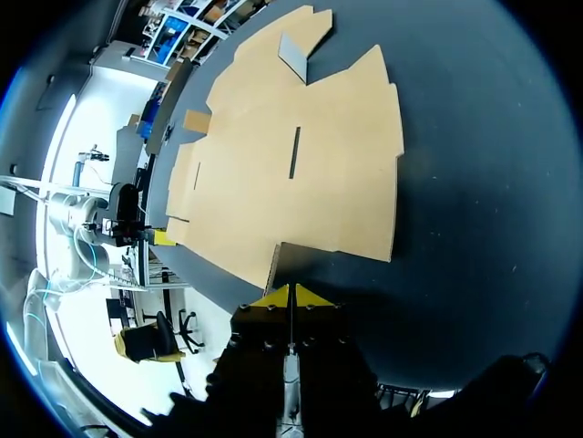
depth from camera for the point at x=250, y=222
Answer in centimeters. 16.6 cm.
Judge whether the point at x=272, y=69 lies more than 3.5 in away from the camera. Yes.
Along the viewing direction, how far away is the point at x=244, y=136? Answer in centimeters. 19.1 cm.
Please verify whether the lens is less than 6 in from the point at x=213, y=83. No.
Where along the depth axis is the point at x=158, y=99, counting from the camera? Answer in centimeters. 146.6 cm.
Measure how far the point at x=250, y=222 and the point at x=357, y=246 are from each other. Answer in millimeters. 98 mm.
